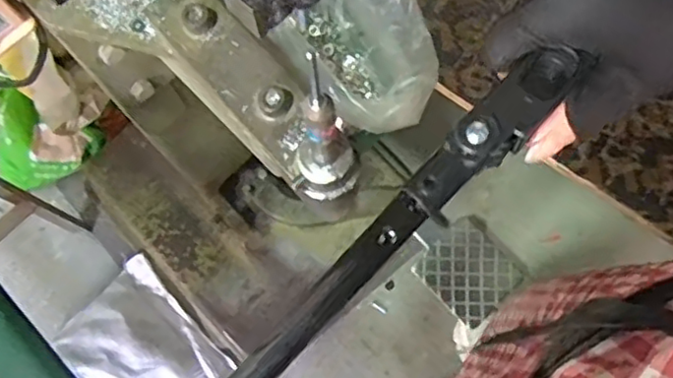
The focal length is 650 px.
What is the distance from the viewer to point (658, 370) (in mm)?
209

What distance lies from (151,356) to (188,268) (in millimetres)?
162

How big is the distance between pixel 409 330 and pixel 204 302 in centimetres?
38.4

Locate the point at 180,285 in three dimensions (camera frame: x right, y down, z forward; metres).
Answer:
(-0.280, 0.174, 1.162)

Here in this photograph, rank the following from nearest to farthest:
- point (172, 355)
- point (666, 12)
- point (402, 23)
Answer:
1. point (666, 12)
2. point (402, 23)
3. point (172, 355)

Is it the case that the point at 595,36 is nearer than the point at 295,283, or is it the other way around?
the point at 595,36

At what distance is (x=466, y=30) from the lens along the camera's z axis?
1.853ft

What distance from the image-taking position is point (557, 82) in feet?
0.993

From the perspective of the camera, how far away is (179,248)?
3.831 feet

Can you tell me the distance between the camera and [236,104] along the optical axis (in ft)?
1.410

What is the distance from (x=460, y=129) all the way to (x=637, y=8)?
0.086m

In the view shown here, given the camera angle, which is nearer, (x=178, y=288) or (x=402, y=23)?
(x=402, y=23)

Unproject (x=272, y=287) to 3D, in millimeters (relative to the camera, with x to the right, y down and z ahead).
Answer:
(-116, 178, 1168)

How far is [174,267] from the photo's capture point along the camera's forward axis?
3.796 ft

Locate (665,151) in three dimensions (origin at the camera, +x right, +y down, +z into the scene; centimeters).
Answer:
(26.9, -3.1, 53.0)

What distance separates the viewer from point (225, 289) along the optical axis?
1.135 metres

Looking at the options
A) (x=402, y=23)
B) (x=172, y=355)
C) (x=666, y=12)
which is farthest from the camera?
(x=172, y=355)

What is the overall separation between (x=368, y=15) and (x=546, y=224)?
841 millimetres

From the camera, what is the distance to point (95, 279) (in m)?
1.281

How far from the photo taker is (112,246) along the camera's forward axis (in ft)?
4.165

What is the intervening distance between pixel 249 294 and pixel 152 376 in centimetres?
21.1

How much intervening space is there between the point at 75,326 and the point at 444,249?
0.670 m

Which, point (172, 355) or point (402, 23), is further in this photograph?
point (172, 355)
